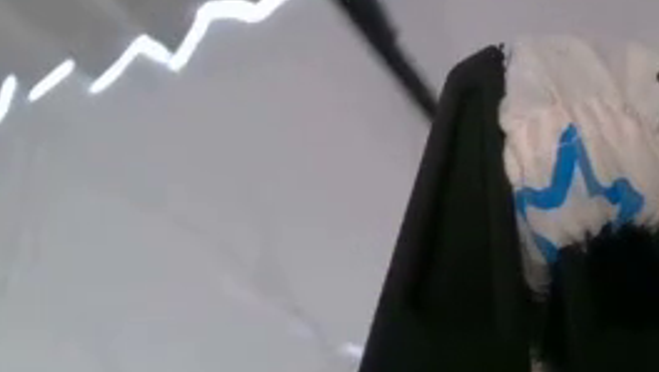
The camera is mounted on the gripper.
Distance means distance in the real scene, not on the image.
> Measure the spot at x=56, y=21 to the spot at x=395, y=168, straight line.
About 0.78m
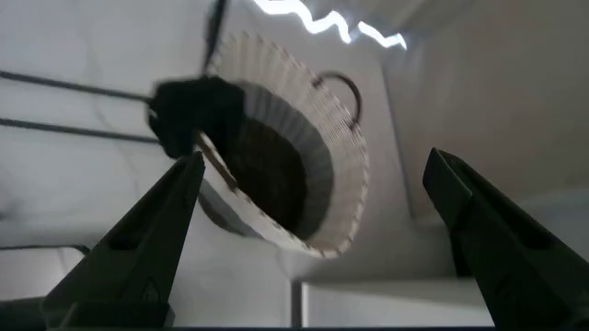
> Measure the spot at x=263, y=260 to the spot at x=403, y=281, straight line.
About 0.46m
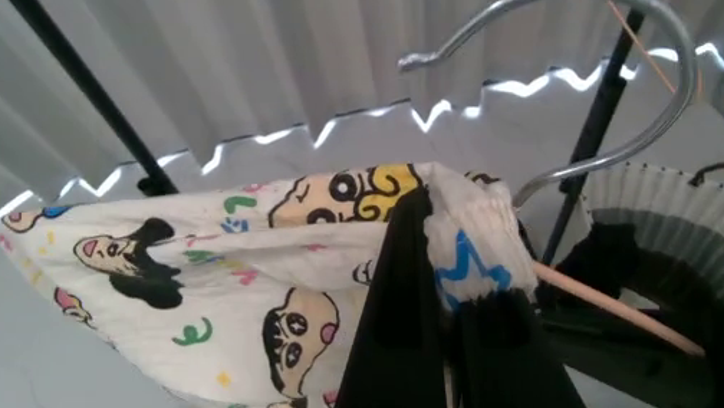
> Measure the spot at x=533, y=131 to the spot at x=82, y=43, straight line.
About 1.35m
